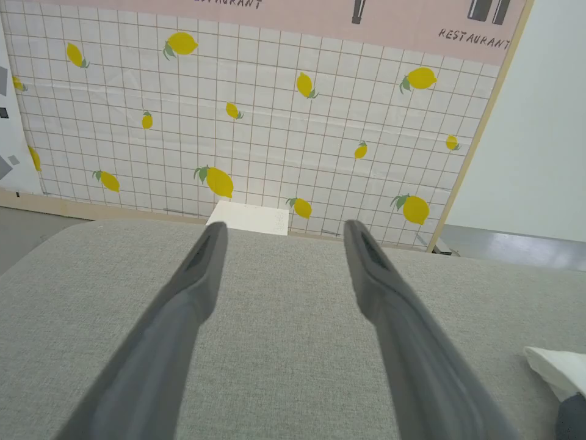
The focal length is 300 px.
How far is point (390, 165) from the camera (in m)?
0.857
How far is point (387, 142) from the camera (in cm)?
82.8
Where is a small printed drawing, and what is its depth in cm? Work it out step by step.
Location: (218, 181)
Edge pixels: (201, 167), (231, 192)
Size in pixels = √((231 − 201)² + (192 − 167)²) = 39 px
Actual size ≈ 11.8 cm
Distance = focal length × actual size ÷ size in pixels = 300 × 11.8 ÷ 39 = 90.8 cm
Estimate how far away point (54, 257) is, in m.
0.327
